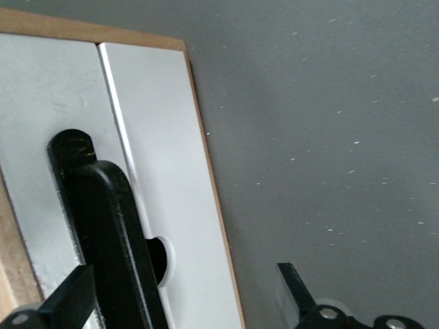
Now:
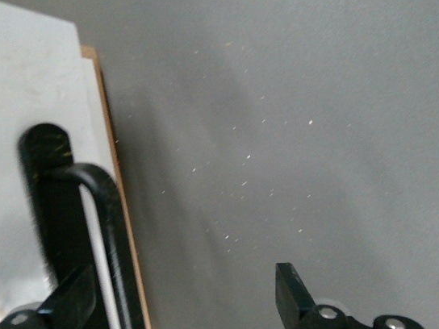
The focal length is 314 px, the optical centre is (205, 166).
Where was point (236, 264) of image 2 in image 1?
[338, 260]
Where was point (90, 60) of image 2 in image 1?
[181, 53]
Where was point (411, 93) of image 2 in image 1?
out of view
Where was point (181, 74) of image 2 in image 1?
[277, 59]
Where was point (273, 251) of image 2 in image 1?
[383, 248]
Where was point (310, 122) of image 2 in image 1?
[432, 102]
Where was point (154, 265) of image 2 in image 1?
[245, 259]
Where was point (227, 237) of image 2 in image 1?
[327, 231]
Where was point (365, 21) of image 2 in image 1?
out of view
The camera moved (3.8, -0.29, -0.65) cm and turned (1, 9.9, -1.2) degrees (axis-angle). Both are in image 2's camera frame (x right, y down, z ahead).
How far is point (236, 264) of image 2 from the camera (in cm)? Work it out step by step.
Same point in image 1: (338, 260)
Lens distortion: small
With the camera's turn undone = (338, 260) rotated by (-1, -9.9, 1.2) degrees = (276, 263)
Disparity in x = 276 - 236 = 40 px
Pixels from centre = 276 - 205 = 71 px
Depth = (focal length · move right - pixels from centre · move ahead) / disparity = (314 · 3.8 - 71 · (-0.65)) / 40 = (1193.2 - (-46.15)) / 40 = 1239.35 / 40 = 31.0 cm
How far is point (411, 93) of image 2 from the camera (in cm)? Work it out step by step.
Same point in image 1: out of view, so can't triangulate
Estimated depth ≈ 22.8 cm
